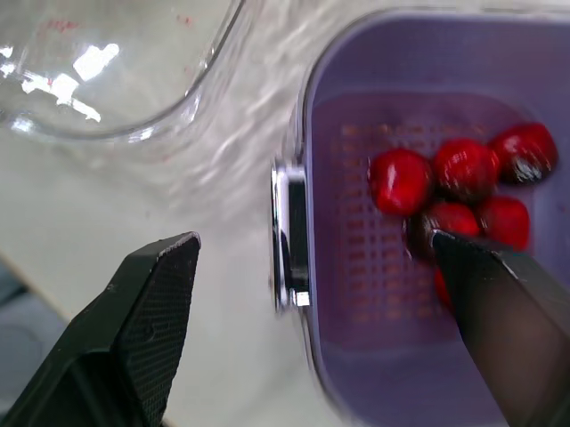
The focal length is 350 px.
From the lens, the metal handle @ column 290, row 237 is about 10.9 cm away.
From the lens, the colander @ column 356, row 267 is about 17.6 cm away.
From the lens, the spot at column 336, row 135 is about 17.2 cm away.
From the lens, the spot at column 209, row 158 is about 18.0 cm away.
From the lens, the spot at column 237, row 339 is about 18.1 cm away.
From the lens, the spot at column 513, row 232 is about 16.6 cm away.
